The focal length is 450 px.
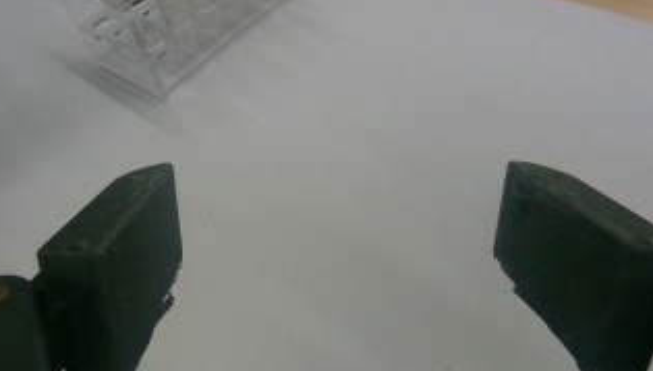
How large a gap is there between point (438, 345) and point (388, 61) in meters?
0.19

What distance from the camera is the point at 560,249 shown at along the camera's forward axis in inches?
3.39

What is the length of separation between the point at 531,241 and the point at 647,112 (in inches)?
9.11

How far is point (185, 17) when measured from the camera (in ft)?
0.99

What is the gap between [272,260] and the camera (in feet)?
0.74

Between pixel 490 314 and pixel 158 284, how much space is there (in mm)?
161

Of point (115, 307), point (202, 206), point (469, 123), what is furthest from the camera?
point (469, 123)

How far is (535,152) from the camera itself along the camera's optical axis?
256mm

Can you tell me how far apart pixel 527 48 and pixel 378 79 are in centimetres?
10.3

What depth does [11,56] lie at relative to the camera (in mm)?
350

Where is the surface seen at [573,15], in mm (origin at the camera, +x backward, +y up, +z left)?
(-327, 120, -174)

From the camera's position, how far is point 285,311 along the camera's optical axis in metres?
0.21

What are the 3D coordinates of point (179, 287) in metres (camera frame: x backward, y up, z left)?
(-0.220, -0.051, 0.074)

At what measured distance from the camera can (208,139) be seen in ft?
0.92

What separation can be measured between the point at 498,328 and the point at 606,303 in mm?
132

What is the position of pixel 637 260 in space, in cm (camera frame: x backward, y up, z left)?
(-7.2, -1.2, -4.9)

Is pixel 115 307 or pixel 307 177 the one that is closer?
pixel 115 307

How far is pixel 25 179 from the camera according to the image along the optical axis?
270 mm

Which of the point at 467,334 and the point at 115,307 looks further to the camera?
the point at 467,334

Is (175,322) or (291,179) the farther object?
(291,179)

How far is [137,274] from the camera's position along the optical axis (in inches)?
3.09

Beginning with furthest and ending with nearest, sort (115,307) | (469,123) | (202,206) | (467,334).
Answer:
1. (469,123)
2. (202,206)
3. (467,334)
4. (115,307)

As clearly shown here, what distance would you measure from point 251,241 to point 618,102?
22.9 centimetres
